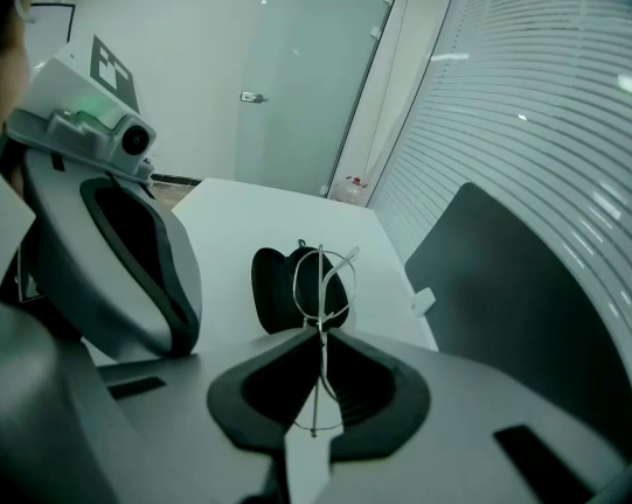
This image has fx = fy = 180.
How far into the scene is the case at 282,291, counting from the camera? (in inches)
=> 10.5 inches
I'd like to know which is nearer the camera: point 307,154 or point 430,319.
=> point 430,319
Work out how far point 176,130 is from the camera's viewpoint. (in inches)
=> 42.4 inches
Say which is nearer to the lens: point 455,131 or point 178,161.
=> point 455,131
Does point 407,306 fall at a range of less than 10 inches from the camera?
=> no
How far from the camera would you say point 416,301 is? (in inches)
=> 12.1 inches
